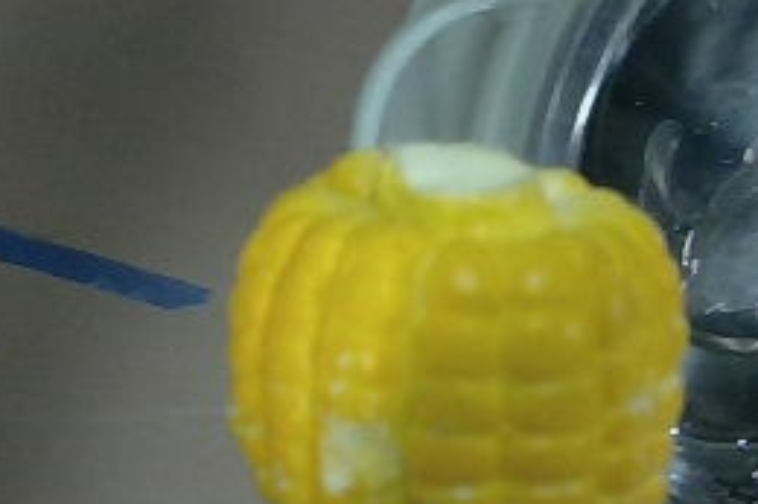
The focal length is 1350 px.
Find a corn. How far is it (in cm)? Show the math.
Position in the image: (459, 336)
Edges: (252, 467), (666, 467)
Span in the image = 666 - 252 = 414 px
Actual span ≈ 4.1 cm
Depth = focal length × actual span / span in the image = 1350 × 4.1 / 414 = 13.4 cm
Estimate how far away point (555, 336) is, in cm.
12.5
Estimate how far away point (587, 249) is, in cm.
13.1
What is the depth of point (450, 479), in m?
0.125
